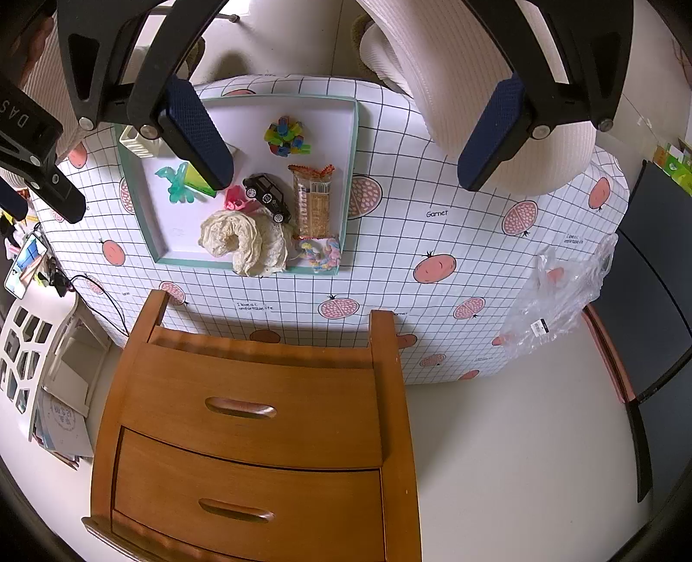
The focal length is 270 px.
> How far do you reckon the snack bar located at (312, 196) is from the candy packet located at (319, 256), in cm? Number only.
9.2
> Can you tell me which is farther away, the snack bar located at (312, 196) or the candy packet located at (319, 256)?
candy packet
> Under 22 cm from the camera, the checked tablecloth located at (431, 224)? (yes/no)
no
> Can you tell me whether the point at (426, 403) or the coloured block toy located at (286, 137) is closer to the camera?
coloured block toy located at (286, 137)
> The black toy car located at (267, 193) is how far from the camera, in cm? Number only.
28.2
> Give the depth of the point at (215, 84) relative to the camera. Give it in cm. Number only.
21.2
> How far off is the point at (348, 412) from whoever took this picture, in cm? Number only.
30.9
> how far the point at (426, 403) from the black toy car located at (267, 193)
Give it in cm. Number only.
68.6
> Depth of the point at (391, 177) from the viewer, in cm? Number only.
29.0
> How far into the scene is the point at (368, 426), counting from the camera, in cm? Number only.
29.8
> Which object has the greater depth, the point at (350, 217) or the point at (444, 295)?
point at (444, 295)
